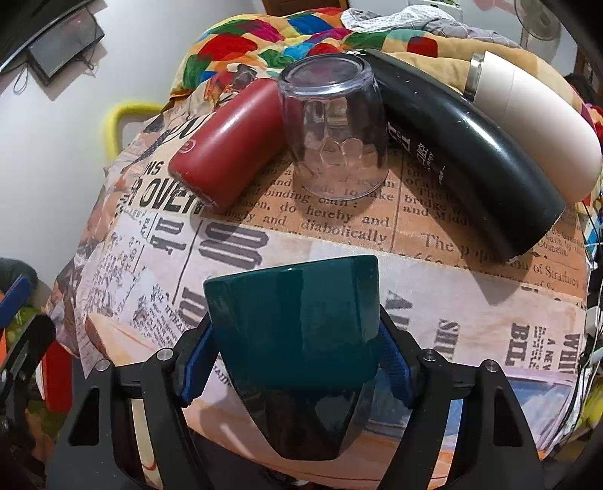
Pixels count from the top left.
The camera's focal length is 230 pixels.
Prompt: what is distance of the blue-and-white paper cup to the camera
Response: Not found

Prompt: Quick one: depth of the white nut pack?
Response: Not in view

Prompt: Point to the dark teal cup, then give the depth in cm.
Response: (297,320), 7.3 centimetres

